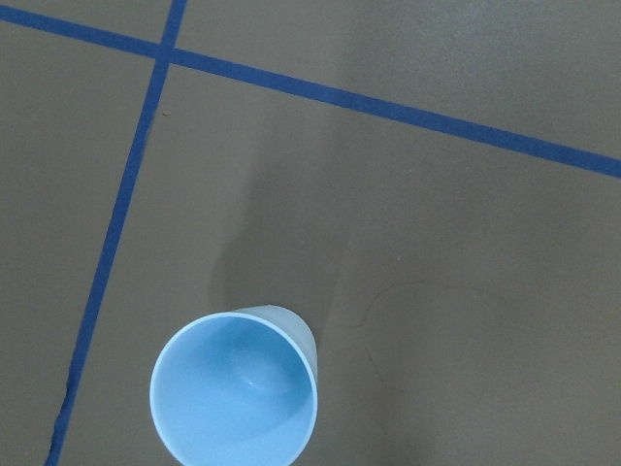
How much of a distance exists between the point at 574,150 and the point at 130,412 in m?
0.322

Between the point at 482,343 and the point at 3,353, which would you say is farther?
the point at 3,353

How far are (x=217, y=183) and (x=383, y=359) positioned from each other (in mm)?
152

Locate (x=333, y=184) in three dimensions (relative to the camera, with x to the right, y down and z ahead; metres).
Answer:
(0.014, -0.029, 0.278)

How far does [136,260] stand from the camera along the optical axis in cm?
29.5

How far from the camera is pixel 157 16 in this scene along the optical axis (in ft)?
0.956

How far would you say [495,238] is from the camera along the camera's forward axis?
26.6cm

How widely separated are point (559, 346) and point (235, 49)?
0.268 meters

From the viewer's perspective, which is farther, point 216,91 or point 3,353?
point 3,353

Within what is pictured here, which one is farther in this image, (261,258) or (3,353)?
(3,353)

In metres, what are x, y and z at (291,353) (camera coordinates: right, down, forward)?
(-0.012, 0.076, 0.277)

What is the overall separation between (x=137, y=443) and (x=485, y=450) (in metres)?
0.222

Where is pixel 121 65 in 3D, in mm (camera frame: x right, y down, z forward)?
(-125, -110, 295)

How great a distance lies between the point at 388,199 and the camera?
0.898ft

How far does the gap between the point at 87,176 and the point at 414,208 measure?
0.215m

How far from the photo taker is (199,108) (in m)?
0.288

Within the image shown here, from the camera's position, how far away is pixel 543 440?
265mm

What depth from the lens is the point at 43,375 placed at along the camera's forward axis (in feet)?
1.000

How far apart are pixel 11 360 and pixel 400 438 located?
267 mm

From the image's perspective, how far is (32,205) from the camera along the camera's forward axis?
0.304 metres

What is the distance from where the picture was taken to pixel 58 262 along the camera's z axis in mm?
302
